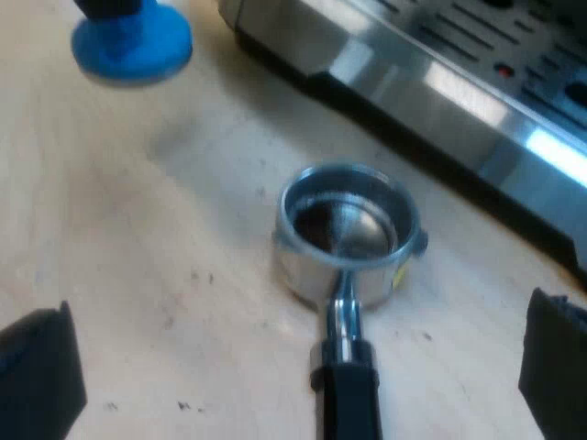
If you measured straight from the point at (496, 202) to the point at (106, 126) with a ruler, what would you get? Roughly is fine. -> Estimated: 0.20 m.
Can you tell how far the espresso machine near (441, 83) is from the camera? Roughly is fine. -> Close to 0.27 m.
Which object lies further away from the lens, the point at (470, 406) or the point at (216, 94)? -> The point at (216, 94) sits farther back.
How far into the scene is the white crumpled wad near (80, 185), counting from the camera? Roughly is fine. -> I can't find the white crumpled wad in this picture.
